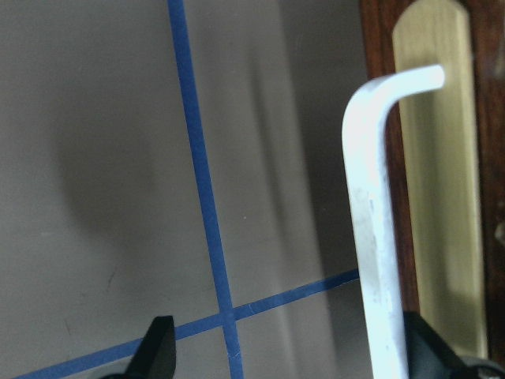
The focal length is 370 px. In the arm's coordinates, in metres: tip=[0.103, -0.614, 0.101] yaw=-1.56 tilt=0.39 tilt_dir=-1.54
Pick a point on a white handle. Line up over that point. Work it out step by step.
White handle: at (371, 221)
Going straight down, the gripper lands at: (216, 258)
Offset right in the picture ≈ 0.016 m
Offset up in the picture ≈ 0.050 m
Picture right, in the arm's axes = (cos(yaw), sin(yaw)) = (cos(-1.56), sin(-1.56)) = (0.011, -1.000)
Picture up, in the arm's axes = (-sin(yaw), cos(yaw)) = (1.000, 0.011)
Move = offset right × picture right + offset up × picture up = 0.016 × (0.011, -1.000) + 0.050 × (1.000, 0.011) = (0.050, -0.015) m
New position = tip + move = (0.103, -0.614) + (0.050, -0.015) = (0.153, -0.629) m
Length of the move = √(0.050² + (-0.015)²) = 0.052 m
Lined up before moving (within 0.02 m)? 0.052 ≥ 0.02, so no
